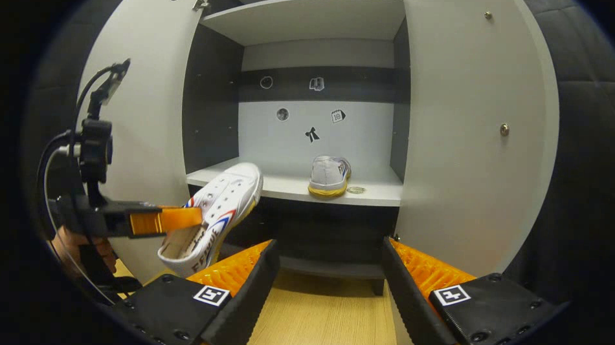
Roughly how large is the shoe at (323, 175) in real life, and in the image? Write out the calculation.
Real span: about 6.5 cm
Endpoints: (311, 173), (347, 180)
Apparent span = sqrt((347 - 311)^2 + (180 - 173)^2) = 37 px
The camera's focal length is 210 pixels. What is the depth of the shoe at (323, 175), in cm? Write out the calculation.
Distance = focal length * real span / apparent span = 210 * 6.5 / 37 = 36.9 cm
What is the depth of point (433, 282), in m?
0.078
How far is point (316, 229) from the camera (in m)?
0.556
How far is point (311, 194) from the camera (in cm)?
36.6
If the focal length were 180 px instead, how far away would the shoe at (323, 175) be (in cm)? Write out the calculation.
Distance = focal length * real span / apparent span = 180 * 6.5 / 37 = 31.6 cm
